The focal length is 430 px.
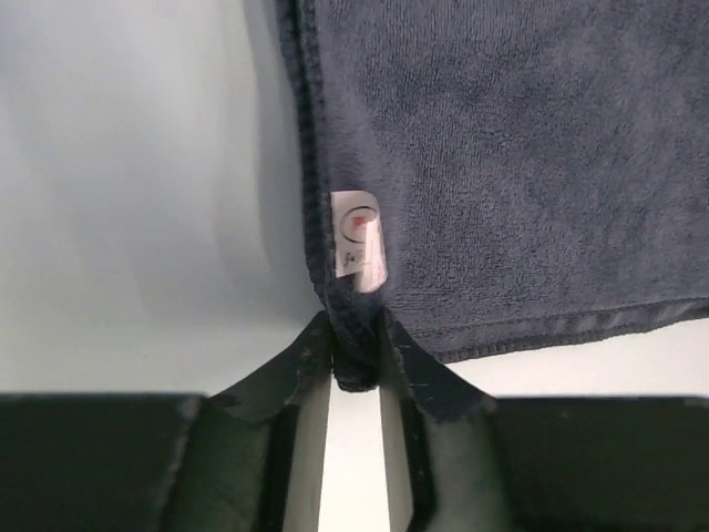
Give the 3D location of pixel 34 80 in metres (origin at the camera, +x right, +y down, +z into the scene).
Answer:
(-0.079, -0.046, 0.109)

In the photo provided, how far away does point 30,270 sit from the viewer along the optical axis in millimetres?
120

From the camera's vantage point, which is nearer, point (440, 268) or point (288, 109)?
point (288, 109)

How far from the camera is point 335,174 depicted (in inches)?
5.44

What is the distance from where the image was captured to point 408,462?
5.6cm

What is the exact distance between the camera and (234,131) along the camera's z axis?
129 millimetres

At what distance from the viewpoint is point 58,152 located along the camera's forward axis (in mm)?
115

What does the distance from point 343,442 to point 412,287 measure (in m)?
0.070

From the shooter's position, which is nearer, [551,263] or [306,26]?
[306,26]

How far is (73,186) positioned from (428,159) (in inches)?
4.33

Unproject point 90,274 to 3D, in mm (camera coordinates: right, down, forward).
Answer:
(-76, 2, 125)

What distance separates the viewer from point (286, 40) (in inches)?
5.00

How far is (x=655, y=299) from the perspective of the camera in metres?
0.212

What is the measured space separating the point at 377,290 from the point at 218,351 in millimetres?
57

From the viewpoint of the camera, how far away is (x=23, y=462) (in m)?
0.032

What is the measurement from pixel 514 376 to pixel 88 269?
17.6 cm

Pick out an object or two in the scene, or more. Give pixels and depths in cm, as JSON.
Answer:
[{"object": "small white tag", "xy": [357, 235], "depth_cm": 14.0}, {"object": "grey-blue towel", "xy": [510, 166], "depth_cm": 16.7}]

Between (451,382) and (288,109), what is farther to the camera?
(288,109)
